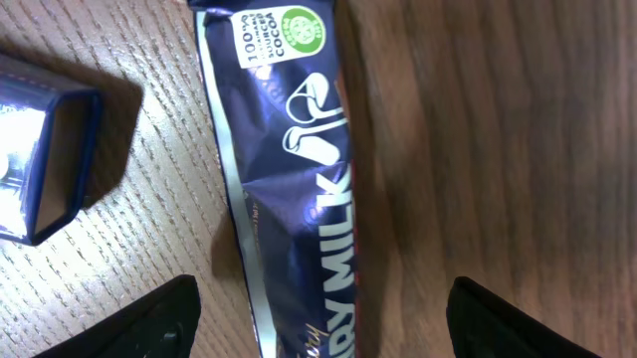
In this photo, the way the blue packet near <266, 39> must go, left or right, to reach the blue Eclipse box near <50, 104> is left.
Gripper direction (vertical, image) to get closer to the blue Eclipse box near <50, 104>: up.
Considering only the image's vertical axis, the way the blue Eclipse box near <50, 104> lies from the blue packet is down.
